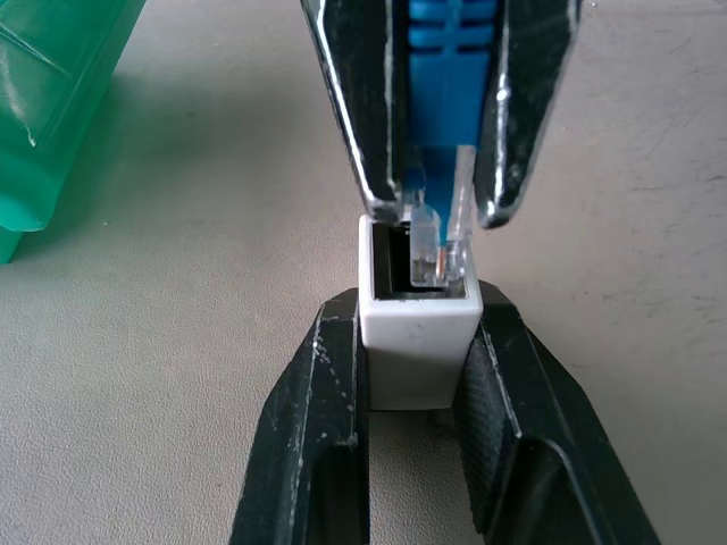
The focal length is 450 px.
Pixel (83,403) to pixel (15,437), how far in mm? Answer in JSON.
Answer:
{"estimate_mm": 13}
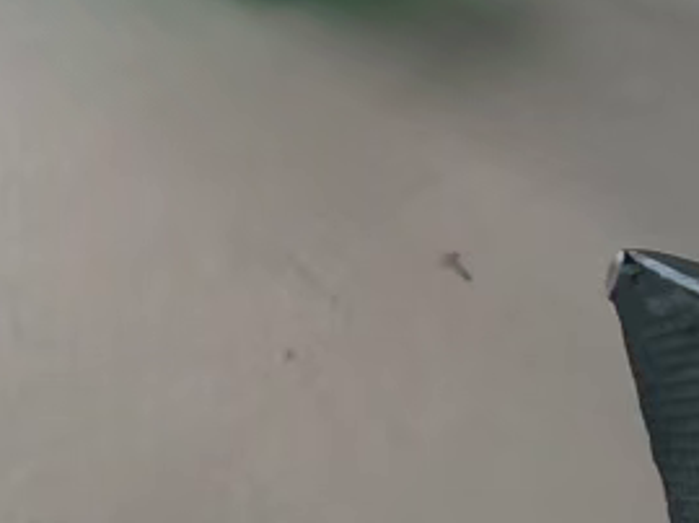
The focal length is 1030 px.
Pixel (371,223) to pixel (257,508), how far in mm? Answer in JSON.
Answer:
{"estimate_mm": 84}
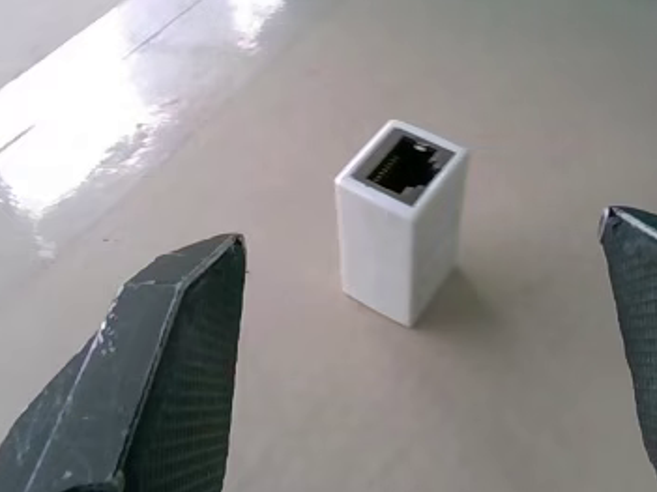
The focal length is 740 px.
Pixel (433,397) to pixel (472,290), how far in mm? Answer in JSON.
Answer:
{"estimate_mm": 27}
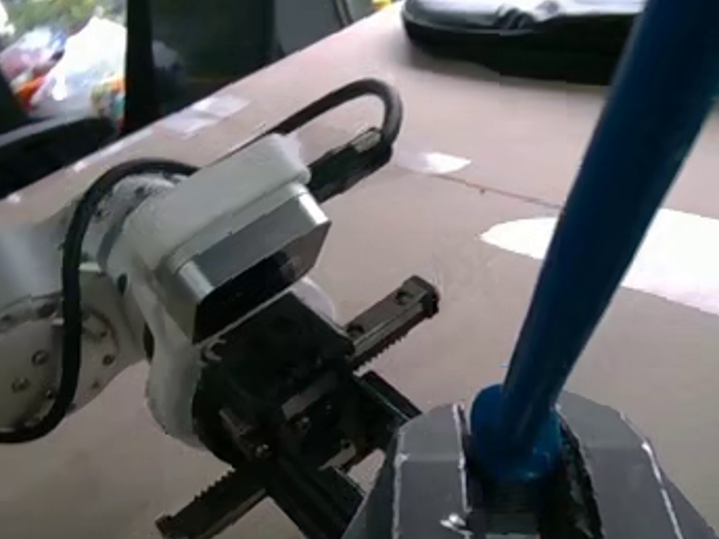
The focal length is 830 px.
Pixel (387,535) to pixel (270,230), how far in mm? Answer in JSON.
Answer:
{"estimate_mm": 154}
